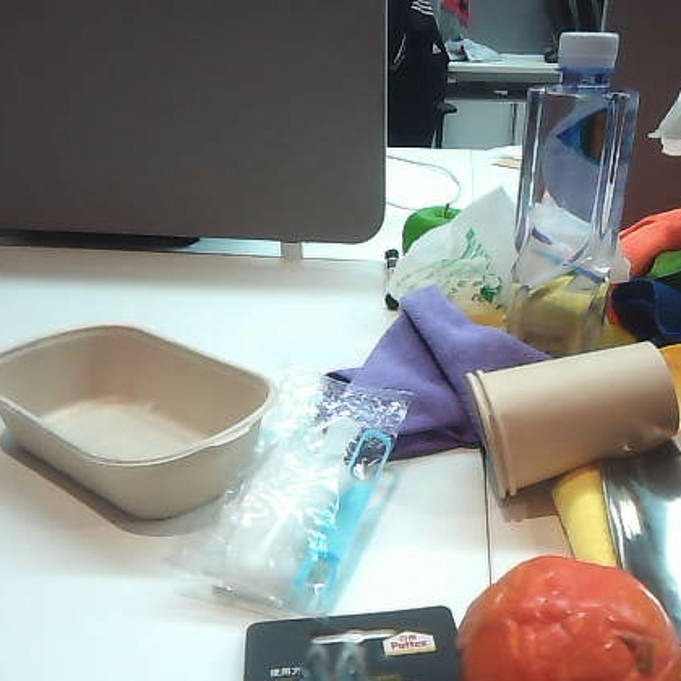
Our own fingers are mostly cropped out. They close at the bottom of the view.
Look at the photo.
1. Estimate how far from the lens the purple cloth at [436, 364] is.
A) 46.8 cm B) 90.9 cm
A)
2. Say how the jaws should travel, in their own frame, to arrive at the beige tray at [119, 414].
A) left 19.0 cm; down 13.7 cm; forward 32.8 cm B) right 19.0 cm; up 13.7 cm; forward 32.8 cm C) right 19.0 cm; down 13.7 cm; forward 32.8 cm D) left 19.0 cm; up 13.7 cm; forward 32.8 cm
A)
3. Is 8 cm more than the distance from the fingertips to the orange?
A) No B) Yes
A)
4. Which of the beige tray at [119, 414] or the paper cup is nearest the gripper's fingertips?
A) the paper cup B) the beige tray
A)
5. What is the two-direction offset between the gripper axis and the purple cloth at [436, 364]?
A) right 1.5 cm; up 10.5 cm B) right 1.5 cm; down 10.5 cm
B)
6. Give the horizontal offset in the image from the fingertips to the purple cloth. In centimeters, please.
right 1.5 cm
